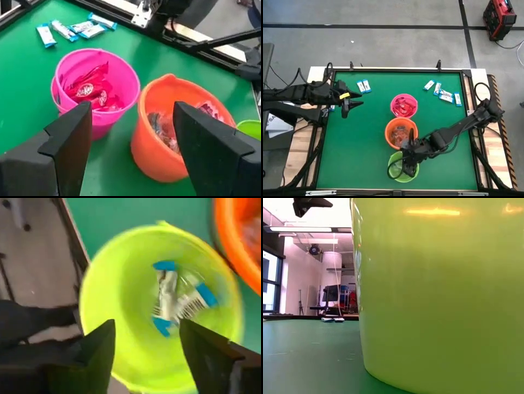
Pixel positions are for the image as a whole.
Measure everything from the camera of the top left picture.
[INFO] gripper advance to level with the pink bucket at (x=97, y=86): 28.3 centimetres.
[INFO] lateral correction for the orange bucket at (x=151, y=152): Right.
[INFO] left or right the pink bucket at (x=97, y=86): Left.
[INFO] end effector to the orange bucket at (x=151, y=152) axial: 16.6 centimetres.
